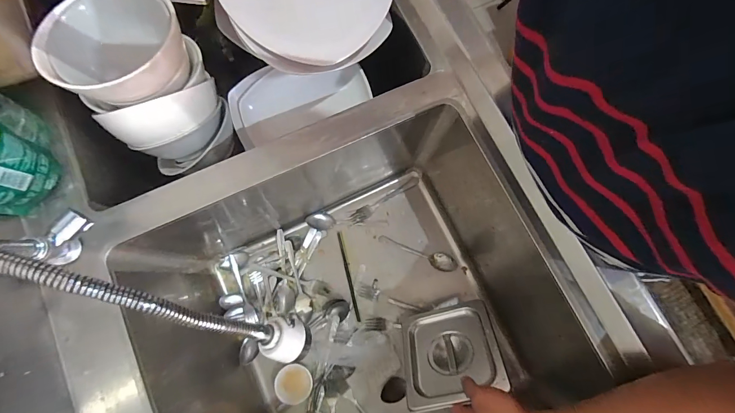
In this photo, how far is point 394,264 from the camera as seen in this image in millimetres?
711

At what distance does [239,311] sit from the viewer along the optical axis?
0.673 m

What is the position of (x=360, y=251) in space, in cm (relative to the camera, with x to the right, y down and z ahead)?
(-1.5, 9.9, 71.7)

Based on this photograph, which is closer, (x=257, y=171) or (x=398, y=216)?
(x=257, y=171)

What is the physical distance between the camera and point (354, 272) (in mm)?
707

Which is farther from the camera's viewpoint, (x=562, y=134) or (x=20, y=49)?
(x=20, y=49)

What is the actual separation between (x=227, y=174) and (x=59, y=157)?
0.783ft

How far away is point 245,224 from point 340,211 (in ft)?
0.650

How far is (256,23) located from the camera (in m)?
0.448

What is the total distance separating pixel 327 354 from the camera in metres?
0.665

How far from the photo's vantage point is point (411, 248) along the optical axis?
0.719m

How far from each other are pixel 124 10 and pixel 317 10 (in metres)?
0.270

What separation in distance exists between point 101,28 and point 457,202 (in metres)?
0.610

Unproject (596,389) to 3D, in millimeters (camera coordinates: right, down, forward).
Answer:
(399, 319, 573)

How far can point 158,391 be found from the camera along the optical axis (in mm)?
603

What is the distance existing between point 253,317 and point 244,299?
0.135 ft

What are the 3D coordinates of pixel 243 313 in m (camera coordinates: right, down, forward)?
(-0.254, 0.218, 0.673)

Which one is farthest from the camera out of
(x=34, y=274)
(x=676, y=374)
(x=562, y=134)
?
(x=676, y=374)

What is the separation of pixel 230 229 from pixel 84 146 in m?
0.257

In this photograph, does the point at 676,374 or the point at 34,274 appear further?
the point at 676,374

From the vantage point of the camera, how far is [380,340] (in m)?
0.679

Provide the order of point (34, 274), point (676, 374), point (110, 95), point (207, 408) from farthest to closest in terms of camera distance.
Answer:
point (207, 408), point (110, 95), point (676, 374), point (34, 274)

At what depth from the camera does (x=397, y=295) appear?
0.696m
